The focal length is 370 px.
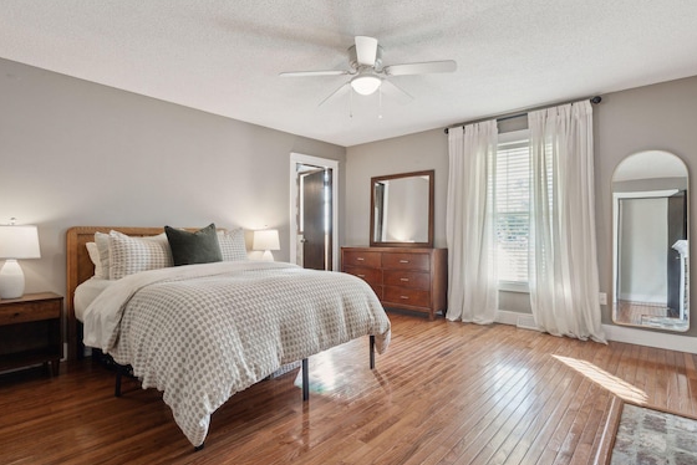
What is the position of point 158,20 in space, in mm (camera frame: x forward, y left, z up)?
(2434, 1244, 1384)

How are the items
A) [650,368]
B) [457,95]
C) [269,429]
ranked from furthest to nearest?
[457,95], [650,368], [269,429]

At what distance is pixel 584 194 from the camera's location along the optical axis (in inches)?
153

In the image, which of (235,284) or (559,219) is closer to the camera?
(235,284)

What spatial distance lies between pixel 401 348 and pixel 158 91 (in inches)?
134

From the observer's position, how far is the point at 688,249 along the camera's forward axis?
3.49 m

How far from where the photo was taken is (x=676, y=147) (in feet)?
11.7

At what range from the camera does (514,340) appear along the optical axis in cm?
383

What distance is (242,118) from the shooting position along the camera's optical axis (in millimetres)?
4526

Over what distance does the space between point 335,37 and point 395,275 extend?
3.09 meters

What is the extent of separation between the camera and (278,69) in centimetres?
316

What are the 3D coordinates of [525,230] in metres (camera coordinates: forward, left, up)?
(4.39, -2.03, 0.02)

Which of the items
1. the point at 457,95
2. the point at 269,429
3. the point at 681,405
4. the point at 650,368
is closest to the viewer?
the point at 269,429

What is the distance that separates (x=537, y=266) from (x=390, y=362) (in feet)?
6.95

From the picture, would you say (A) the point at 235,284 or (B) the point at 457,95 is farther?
(B) the point at 457,95

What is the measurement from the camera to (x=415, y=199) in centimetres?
534

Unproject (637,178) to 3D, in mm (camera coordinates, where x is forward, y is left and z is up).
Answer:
(3751, -2785, 517)

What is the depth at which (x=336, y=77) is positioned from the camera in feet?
11.0

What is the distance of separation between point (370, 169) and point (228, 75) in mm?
2938

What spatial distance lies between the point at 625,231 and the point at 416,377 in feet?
8.75

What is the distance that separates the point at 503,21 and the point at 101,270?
3.56 m

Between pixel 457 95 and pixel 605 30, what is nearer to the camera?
pixel 605 30

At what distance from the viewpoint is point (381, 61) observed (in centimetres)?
298
